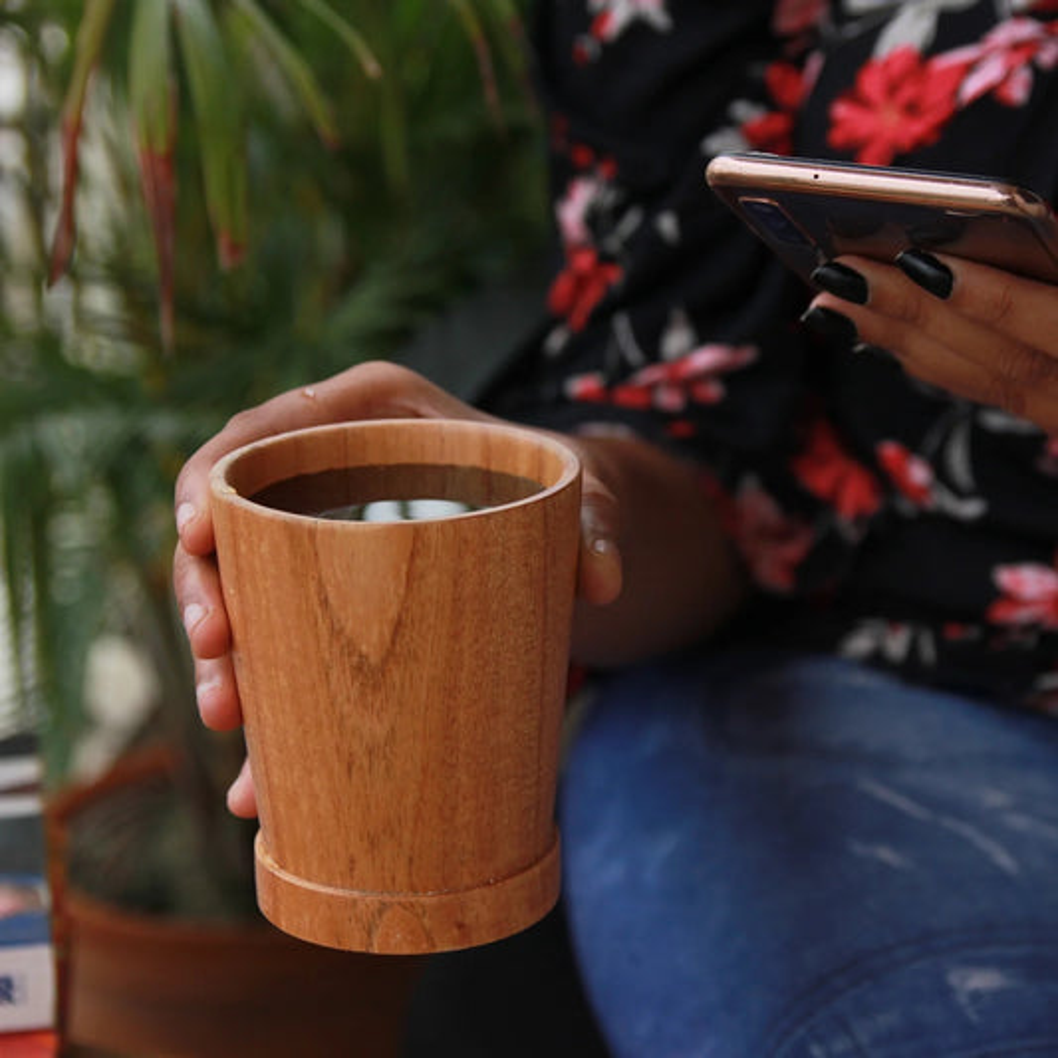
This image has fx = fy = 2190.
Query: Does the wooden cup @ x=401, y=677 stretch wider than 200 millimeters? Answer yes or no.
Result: No.
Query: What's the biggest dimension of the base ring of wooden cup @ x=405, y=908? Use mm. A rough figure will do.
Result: 68 millimeters.
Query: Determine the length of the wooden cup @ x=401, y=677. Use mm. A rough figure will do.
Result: 119 millimeters.
